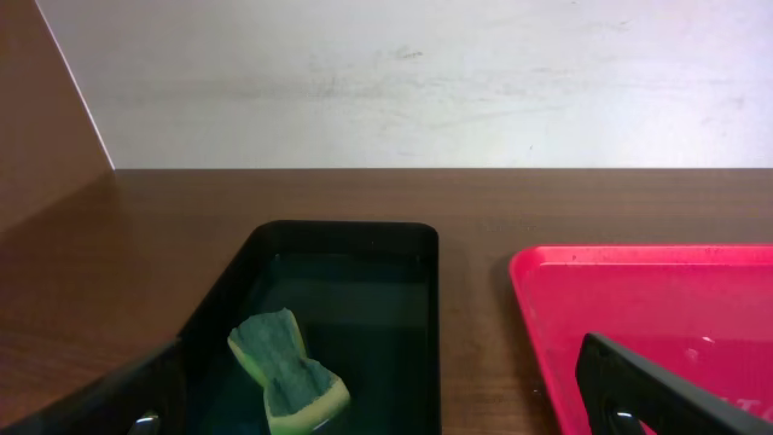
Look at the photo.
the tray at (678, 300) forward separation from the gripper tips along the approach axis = 8.0 inches
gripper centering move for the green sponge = 2.1 inches left; 5.6 inches down
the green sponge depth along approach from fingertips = 4.3 inches
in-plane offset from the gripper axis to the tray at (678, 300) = 10.0 inches right; 5.6 inches down
